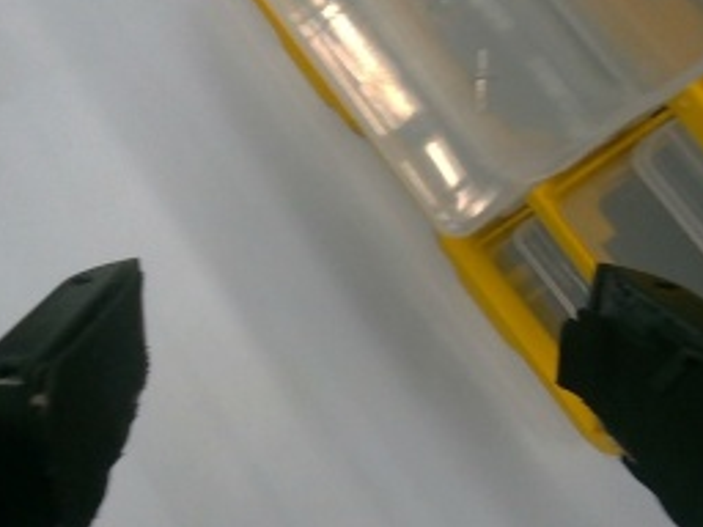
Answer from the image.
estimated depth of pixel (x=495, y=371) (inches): 14.5
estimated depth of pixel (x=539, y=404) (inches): 14.5
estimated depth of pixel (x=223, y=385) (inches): 13.6
